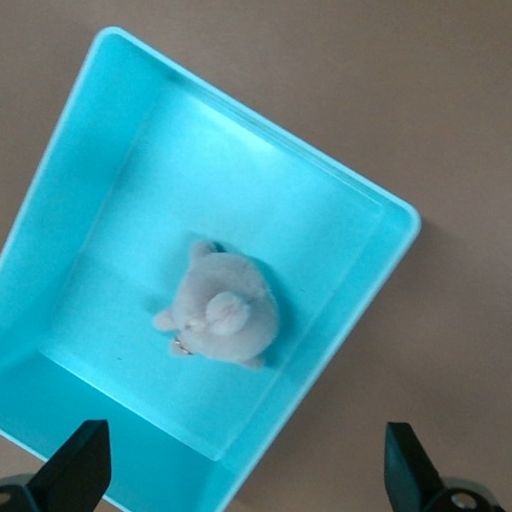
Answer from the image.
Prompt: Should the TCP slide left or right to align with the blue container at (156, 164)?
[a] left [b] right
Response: a

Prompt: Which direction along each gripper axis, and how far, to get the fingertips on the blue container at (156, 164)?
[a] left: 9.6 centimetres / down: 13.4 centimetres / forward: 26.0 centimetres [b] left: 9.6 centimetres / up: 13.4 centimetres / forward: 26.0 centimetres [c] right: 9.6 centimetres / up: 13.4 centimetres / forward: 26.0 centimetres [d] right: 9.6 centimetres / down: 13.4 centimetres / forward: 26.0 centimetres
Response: b

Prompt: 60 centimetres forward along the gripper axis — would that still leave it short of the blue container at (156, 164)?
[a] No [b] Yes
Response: a

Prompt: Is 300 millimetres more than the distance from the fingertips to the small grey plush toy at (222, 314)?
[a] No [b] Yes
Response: b

